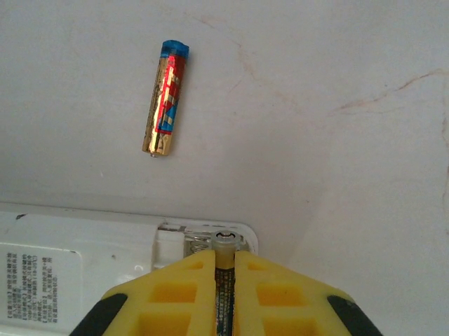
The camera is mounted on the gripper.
Give the fingertip-relative position of the spring at pixel (198, 242), gripper frame. (Unit: inches) Leave out the unit. Count left and down and forward as positive.
(+0.4, -0.3, +0.1)
Fingertips to the loose battery at pixel (166, 97): how far? (Unit: inches) Leave out the unit.
2.5
